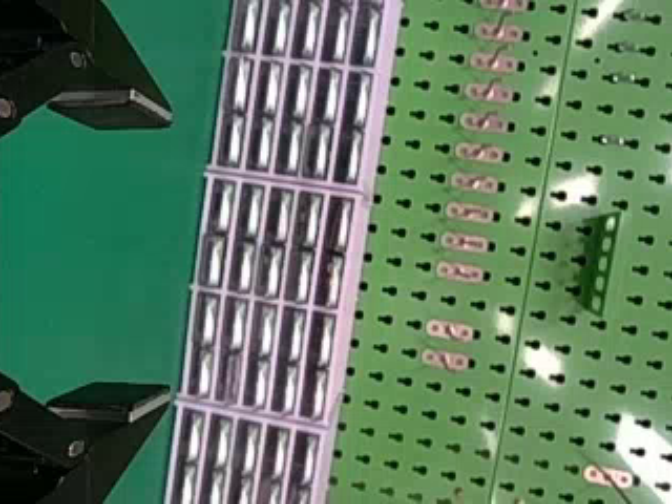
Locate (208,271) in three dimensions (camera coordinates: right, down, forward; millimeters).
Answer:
(-175, 28, 648)

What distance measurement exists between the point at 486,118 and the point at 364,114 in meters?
0.243

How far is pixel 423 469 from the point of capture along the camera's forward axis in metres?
0.764

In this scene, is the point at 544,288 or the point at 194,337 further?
the point at 544,288

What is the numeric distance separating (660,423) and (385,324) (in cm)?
47.5

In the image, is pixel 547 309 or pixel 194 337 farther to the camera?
pixel 547 309

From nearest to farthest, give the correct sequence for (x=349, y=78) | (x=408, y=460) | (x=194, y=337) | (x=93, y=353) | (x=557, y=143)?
(x=93, y=353), (x=349, y=78), (x=194, y=337), (x=557, y=143), (x=408, y=460)

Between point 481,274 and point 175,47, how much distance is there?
1.773 feet

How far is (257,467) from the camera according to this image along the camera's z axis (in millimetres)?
638

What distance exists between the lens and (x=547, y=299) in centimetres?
71.7

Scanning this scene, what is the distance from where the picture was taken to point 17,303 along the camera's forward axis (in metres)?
0.379

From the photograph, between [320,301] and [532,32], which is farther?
[532,32]

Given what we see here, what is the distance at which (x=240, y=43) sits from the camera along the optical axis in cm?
63.3

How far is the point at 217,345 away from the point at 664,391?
70.4 centimetres

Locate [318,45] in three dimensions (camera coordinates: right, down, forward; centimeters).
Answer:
(-2.3, -28.0, 61.8)

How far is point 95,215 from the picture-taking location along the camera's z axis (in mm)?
448

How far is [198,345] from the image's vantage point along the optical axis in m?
0.659

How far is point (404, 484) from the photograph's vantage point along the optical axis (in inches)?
29.96

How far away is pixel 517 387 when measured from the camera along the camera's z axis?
72.7 centimetres

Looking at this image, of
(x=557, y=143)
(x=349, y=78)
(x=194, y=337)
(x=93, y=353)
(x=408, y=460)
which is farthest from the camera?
(x=408, y=460)

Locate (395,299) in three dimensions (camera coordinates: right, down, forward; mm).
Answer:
(102, 80, 760)

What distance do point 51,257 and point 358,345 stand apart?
19.25 inches

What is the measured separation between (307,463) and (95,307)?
35.3 centimetres
